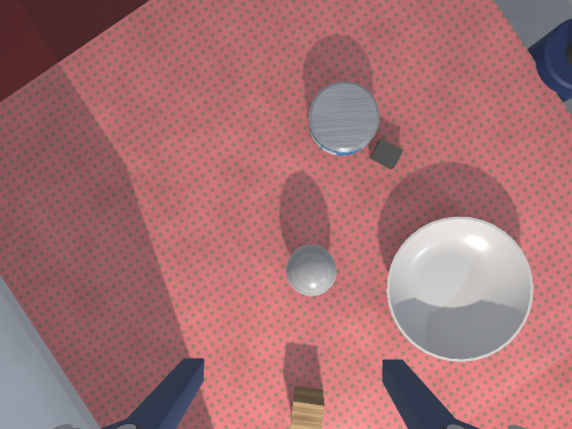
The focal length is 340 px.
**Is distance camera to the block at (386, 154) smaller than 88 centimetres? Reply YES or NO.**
YES

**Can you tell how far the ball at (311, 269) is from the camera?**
38.2 centimetres

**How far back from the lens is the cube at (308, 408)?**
40.6 centimetres

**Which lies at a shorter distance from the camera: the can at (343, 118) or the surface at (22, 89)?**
The can at (343, 118)

